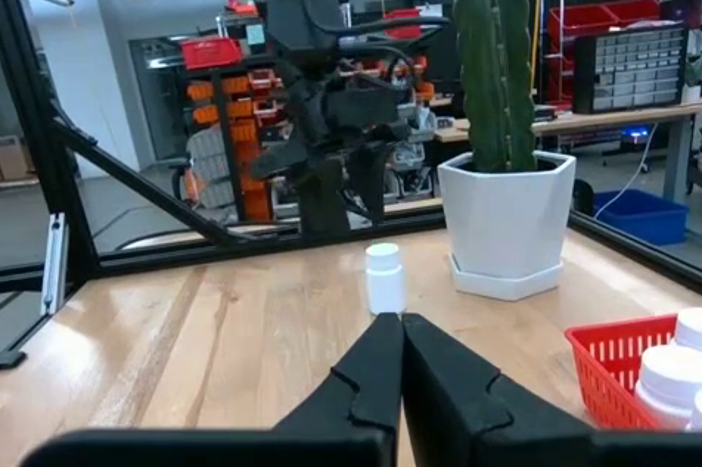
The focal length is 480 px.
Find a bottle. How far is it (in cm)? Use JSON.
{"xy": [677, 370], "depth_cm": 26.0}
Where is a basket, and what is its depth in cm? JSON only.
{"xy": [608, 345], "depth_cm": 32.8}
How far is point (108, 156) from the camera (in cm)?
67.4
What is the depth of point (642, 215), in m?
2.57
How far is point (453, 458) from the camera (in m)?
0.07
